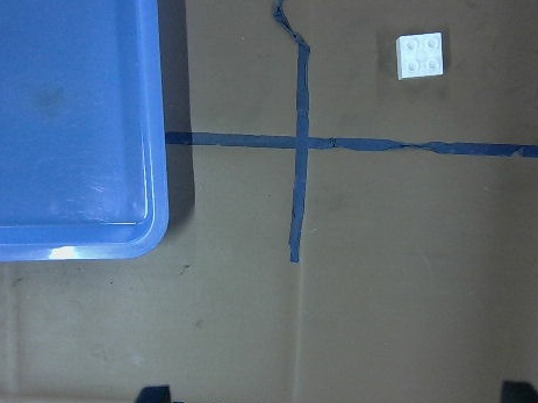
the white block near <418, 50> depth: 16.2 inches
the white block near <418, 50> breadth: 1.3 inches
